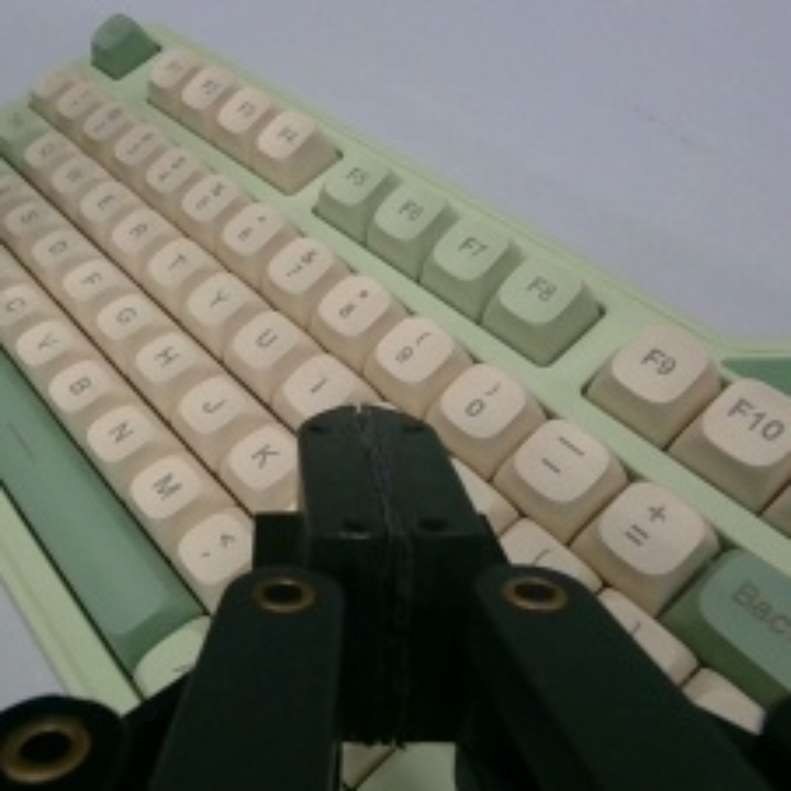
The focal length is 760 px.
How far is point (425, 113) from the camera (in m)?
0.261
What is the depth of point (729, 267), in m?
0.198
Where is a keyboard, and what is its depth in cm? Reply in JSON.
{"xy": [197, 274], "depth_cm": 19.0}
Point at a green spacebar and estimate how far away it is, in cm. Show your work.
Pixel: (131, 593)
Edges: (14, 497), (81, 452)
Size in pixels = √((81 − 14)² + (497 − 452)²) = 81 px
Real size ≈ 1.7 cm
Distance from the camera = focal length × real size / size in pixels = 760 × 1.7 / 81 = 16.0 cm
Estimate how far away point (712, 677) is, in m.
0.116
